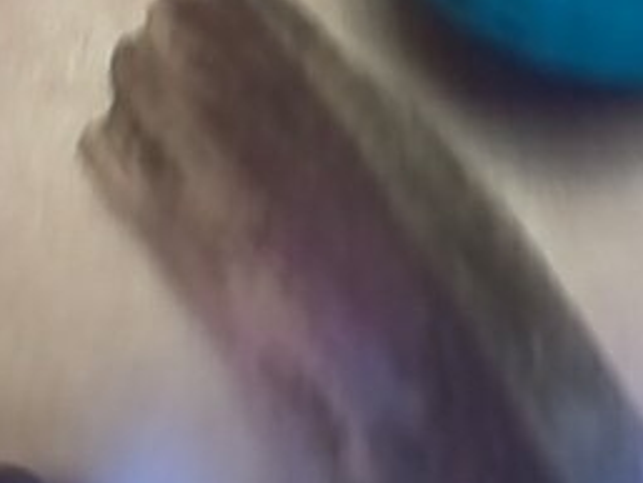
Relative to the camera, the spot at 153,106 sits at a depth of 69 millimeters.
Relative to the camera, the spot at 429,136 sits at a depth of 69 millimeters.
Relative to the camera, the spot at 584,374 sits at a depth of 67 millimeters.
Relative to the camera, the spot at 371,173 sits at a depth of 67 millimeters.
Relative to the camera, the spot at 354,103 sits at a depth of 68 millimeters.
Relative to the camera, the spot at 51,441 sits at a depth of 66 millimeters.
